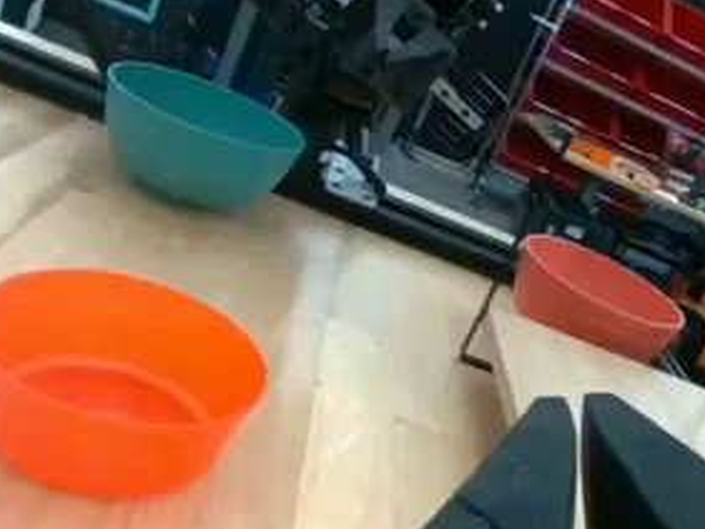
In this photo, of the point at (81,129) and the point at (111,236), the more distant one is the point at (81,129).
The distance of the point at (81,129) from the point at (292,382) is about 35.2 cm.
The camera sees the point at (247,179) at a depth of 61.4 cm.
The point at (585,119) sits 433.2 cm from the camera.
